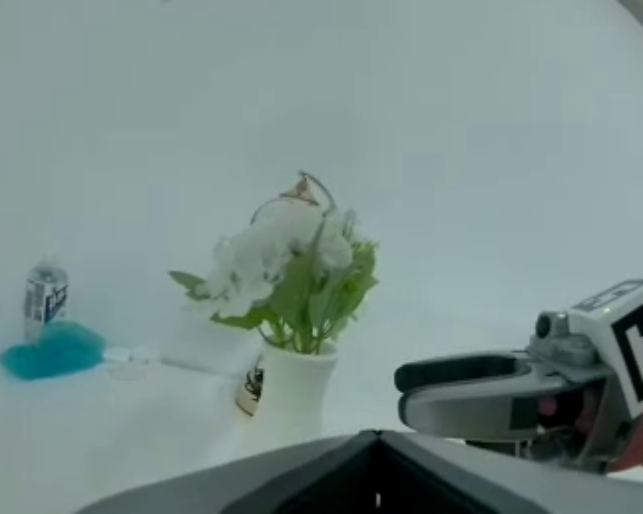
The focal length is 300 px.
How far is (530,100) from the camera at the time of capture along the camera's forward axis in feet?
2.169

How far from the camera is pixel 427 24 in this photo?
0.642 meters

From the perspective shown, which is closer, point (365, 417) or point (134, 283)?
point (365, 417)

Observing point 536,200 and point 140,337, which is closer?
point 140,337

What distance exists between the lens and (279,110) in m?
0.607

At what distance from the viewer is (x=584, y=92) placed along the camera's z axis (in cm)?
68.1

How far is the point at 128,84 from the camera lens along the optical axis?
58.0cm

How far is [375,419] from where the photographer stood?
43.8 centimetres

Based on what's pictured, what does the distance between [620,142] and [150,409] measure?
143.7 centimetres

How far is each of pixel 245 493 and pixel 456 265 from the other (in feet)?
2.156

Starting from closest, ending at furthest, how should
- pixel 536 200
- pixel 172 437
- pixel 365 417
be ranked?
1. pixel 172 437
2. pixel 365 417
3. pixel 536 200

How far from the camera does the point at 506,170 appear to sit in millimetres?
648

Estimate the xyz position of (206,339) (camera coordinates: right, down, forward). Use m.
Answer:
(-0.239, 0.164, 0.593)

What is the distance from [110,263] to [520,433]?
2.323 feet

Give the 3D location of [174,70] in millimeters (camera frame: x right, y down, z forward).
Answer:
(-329, -404, 591)

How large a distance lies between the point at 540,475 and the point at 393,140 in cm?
65.8

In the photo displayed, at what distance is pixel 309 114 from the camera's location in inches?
24.06

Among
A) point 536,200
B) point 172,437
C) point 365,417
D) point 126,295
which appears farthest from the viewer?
point 536,200

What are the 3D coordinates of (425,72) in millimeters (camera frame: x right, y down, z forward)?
(232, -447, 636)

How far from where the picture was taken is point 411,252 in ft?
2.041

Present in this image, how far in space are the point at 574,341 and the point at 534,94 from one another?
0.837 metres

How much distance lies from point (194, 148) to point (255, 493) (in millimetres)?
646
